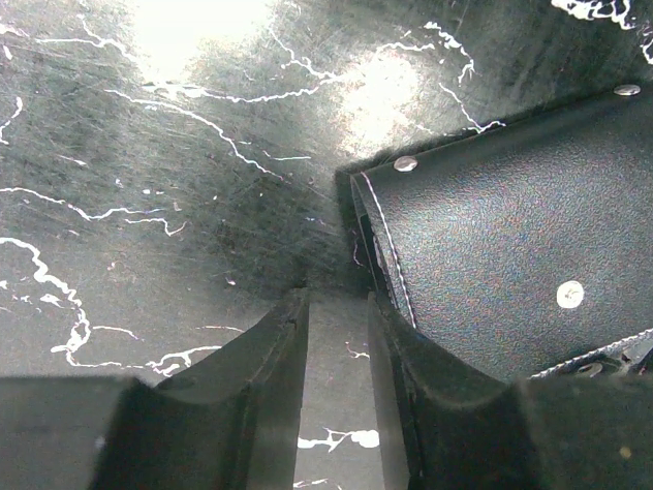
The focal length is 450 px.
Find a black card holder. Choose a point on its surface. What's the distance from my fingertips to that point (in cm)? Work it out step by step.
Where the fingertips would meet: at (334, 299), depth: about 14.9 cm
Black card holder: at (534, 226), depth: about 13.1 cm
Forward = object depth - fingertip depth = 13.1 - 14.9 = -1.8 cm
Right of the fingertips: about 5.9 cm
Down from the fingertips: about -2.3 cm
Total distance = sqrt(forward^2 + right^2 + down^2) = sqrt((-1.8)^2 + 5.9^2 + (-2.3)^2) = 6.6 cm
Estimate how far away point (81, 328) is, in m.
0.140
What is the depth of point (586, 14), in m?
0.134
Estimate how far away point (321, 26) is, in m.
0.122
